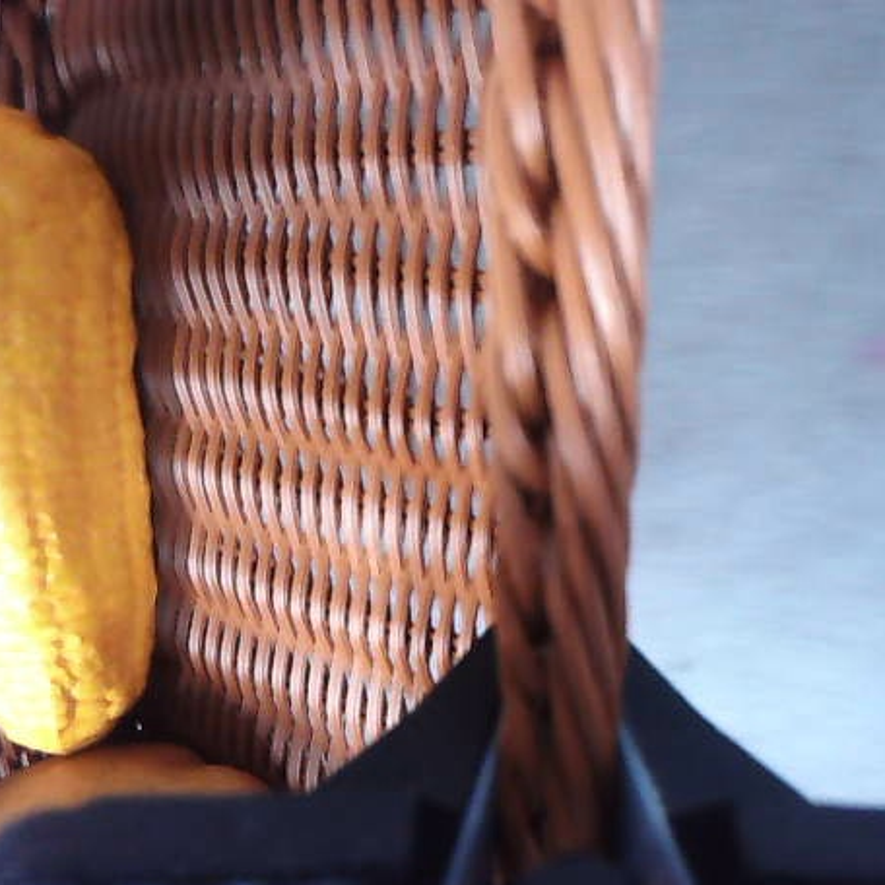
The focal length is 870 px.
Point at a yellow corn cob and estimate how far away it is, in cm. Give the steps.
Location: (39, 499)
Edge pixels: (11, 109), (55, 752)
Size in pixels = √((55 - 11)² + (752 - 109)²) = 645 px
Actual size ≈ 14.1 cm
Depth = focal length · actual size / size in pixels = 870 · 14.1 / 645 = 19.0 cm
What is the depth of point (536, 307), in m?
0.088
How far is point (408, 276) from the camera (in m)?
0.168
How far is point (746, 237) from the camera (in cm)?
29.3
